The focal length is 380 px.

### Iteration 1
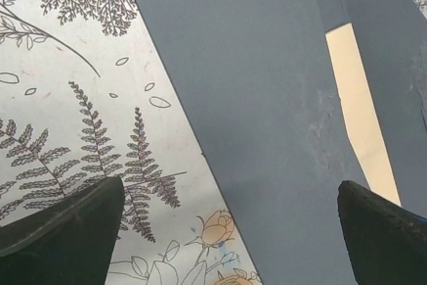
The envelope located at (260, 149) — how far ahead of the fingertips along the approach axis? 1.6 inches.

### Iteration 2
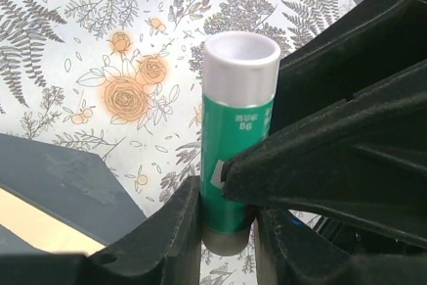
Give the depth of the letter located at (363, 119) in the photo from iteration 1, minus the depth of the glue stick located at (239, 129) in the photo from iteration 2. 4.9 inches.
